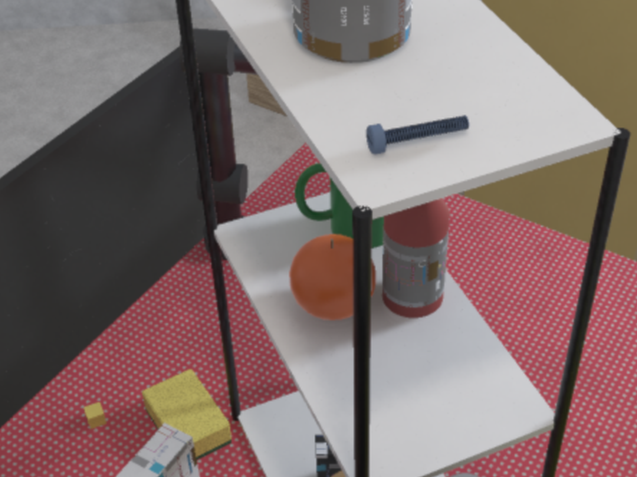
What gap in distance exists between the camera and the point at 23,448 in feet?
4.232

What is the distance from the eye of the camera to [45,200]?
1.534 metres

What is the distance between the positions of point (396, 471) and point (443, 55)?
1.128 feet

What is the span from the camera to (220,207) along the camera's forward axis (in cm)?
147.5

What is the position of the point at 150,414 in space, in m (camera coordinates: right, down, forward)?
(-0.208, 0.218, 1.310)

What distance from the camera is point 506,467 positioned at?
49.04 inches

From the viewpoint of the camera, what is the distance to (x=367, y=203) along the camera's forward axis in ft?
2.120

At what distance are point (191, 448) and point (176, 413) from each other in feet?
0.641

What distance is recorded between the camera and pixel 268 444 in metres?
1.272

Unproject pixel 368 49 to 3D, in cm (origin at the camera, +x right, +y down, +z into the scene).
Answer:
(3.6, -13.4, 74.9)

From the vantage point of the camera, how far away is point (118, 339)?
141.8 centimetres

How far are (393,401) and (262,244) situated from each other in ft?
0.791

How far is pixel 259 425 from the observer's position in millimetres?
1293
